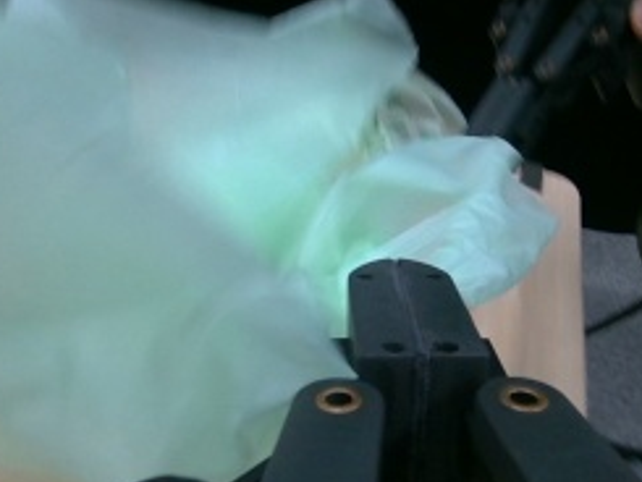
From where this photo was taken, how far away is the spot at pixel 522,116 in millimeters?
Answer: 228 millimetres.
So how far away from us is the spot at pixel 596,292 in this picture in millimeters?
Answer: 1366 millimetres.
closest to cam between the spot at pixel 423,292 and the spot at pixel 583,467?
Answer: The spot at pixel 583,467.
